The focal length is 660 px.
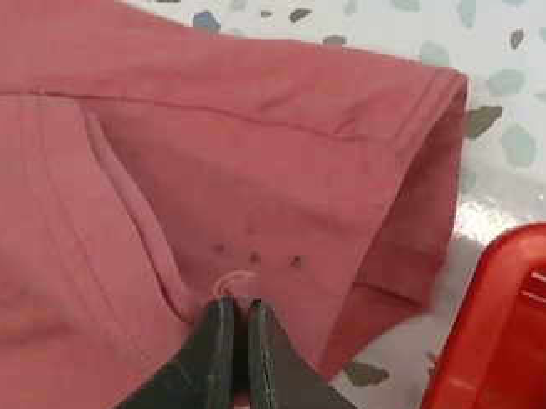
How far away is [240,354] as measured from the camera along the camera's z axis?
115 millimetres

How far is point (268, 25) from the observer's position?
30.2cm

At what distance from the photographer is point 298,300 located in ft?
0.902

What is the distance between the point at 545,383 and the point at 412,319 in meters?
0.060

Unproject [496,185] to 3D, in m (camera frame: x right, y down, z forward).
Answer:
(0.096, -0.008, 0.287)

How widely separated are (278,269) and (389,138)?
7.0 cm

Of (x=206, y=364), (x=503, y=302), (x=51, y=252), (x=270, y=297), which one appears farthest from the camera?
(x=270, y=297)

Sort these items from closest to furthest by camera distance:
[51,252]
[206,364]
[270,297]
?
[206,364]
[51,252]
[270,297]

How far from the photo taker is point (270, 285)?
27.7 cm

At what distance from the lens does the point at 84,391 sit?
0.292m

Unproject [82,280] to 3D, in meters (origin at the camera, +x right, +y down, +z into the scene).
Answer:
(-0.067, 0.027, 0.227)

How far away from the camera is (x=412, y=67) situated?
0.280 m

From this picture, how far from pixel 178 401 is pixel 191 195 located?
20.2 centimetres

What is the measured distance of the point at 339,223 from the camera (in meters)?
0.273

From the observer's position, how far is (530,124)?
28.8cm

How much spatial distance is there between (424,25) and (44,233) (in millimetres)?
184

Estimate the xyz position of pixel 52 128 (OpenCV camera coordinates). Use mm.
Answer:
(-81, -28, 241)

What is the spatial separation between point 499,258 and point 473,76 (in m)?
0.112

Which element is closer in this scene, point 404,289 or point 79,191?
point 79,191

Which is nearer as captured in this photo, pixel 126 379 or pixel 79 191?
pixel 79 191

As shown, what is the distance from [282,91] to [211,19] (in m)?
0.053

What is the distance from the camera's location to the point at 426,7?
0.297m

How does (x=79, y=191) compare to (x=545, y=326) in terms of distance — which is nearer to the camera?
(x=79, y=191)
